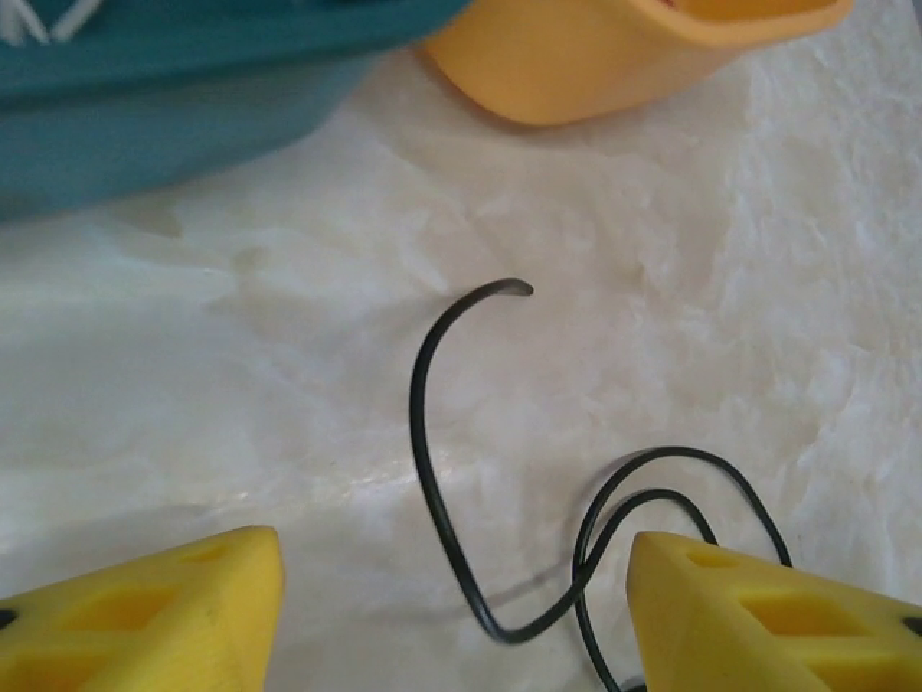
Q: In a left-right mirrored copy of this photo, which side shows the teal tray at column 170, row 90, right or left?
A: right
Q: Is the teal tray at column 170, row 90's pixel x-coordinate less than half the image width?
A: yes
